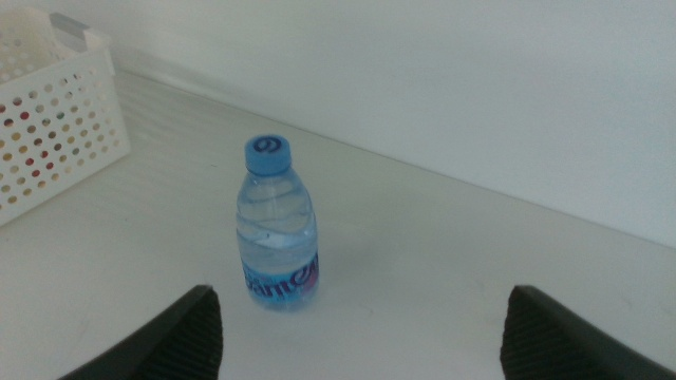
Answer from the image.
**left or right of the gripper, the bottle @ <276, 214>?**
My answer: left.

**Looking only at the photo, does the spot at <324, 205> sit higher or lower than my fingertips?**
In the photo, the spot at <324, 205> appears higher than the fingertips.

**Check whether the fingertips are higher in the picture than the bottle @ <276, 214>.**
No.

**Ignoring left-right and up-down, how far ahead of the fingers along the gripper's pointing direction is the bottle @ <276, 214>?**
Close to 0.205 meters.

